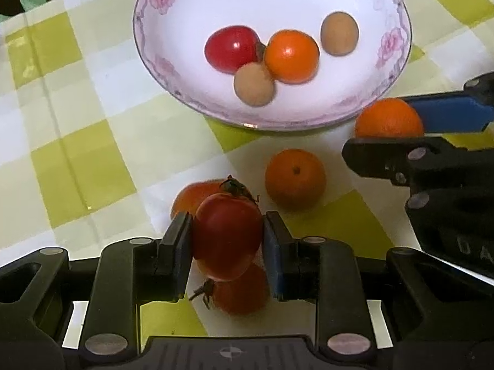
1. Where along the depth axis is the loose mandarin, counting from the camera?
About 21.1 centimeters
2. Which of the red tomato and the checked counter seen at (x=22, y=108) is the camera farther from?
The checked counter
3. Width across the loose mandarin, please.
About 3.3 centimeters
